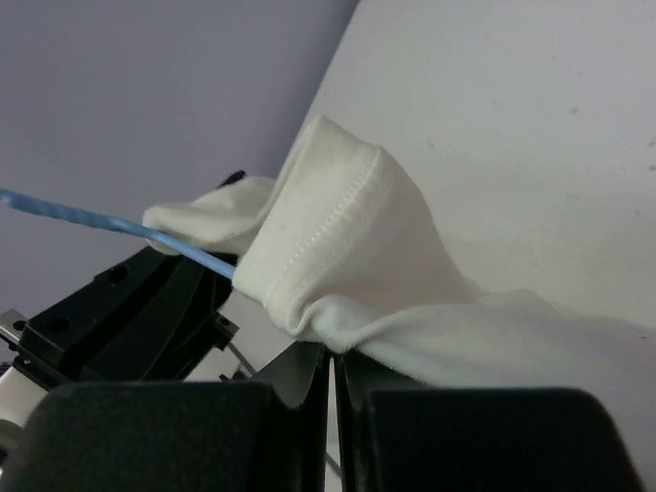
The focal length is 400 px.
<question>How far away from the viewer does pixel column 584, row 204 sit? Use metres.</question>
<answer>~0.435 metres</answer>
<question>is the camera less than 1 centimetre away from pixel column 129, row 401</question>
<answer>No</answer>
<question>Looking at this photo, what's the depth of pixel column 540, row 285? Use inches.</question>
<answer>~17.5 inches</answer>
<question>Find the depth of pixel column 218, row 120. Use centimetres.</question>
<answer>~73.1 centimetres</answer>
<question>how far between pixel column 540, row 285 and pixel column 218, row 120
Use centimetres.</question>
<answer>~59.4 centimetres</answer>
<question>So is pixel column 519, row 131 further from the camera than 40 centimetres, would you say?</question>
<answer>Yes</answer>
